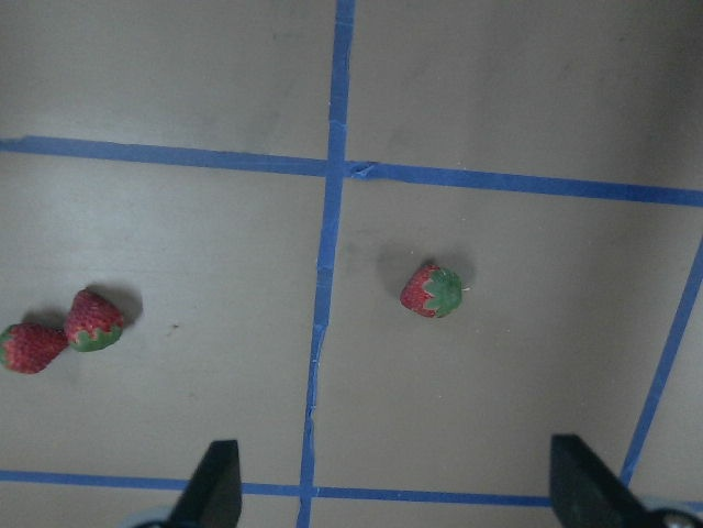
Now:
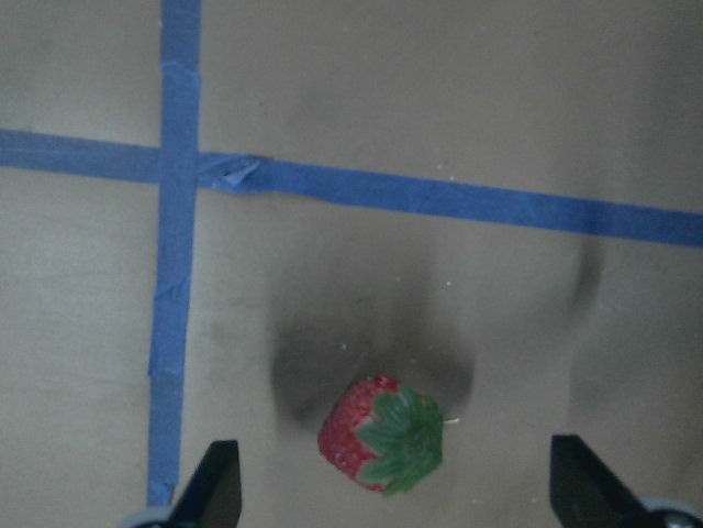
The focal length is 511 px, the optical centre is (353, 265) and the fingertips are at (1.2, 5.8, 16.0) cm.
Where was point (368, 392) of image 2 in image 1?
[426, 271]
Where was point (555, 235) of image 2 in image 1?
[516, 194]
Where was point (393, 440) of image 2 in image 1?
[439, 289]
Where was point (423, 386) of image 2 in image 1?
[452, 270]
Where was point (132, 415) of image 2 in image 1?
[307, 290]
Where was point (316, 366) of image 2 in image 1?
[398, 263]
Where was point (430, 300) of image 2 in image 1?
[454, 228]
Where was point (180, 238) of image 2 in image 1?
[334, 202]
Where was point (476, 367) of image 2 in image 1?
[478, 261]
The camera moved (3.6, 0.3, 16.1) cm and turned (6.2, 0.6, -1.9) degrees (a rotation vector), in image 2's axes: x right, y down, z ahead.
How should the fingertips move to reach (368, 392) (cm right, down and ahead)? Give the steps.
Match in image 1: (426, 271)
Lens distortion: small
Corrected for the turn = (426, 271) rotated by (-6.2, -0.6, 1.9) degrees = (420, 329)
Shift in y = 329 - 392 = -63 px
Pixels from centre = 329 - 265 = 64 px
Depth = (focal length * move down - pixels from centre * move ahead) / shift = (511 * 0.3 - 64 * 16.1) / (-63) = (153.3 - 1030.4) / (-63) = -877.1 / (-63) = 13.9 cm
Right of the camera = (x - centre x) * depth / focal length = (368 - 353) * 13.9 / 511 = 0.4 cm
Down from the camera = (y - centre y) * depth / focal length = (392 - 265) * 13.9 / 511 = 3.5 cm
From the fingertips = (right, down, depth) - fingertips = (0.4, 3.5, 13.9) - (1.2, 5.8, 16.0) = (-0.8, -2.3, -2.1) cm
Between the fingers? no
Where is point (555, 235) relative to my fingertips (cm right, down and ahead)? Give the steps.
Match in image 1: (516, 194)
Lens distortion: small
Corrected for the turn = (516, 194) rotated by (-6.2, -0.6, 1.9) degrees = (510, 255)
Shift in x = 510 - 555 = -45 px
Pixels from centre = 510 - 353 = 157 px
Depth = (focal length * move right - pixels from centre * move ahead) / shift = (511 * 3.6 - 157 * 16.1) / (-45) = (1839.6 - 2527.7) / (-45) = -688.1 / (-45) = 15.3 cm
Right of the camera = (x - centre x) * depth / focal length = (555 - 353) * 15.3 / 511 = 6.0 cm
Down from the camera = (y - centre y) * depth / focal length = (235 - 265) * 15.3 / 511 = -0.9 cm
From the fingertips = (right, down, depth) - fingertips = (6.0, -0.9, 15.3) - (1.2, 5.8, 16.0) = (4.8, -6.7, -0.7) cm
Between the fingers? no
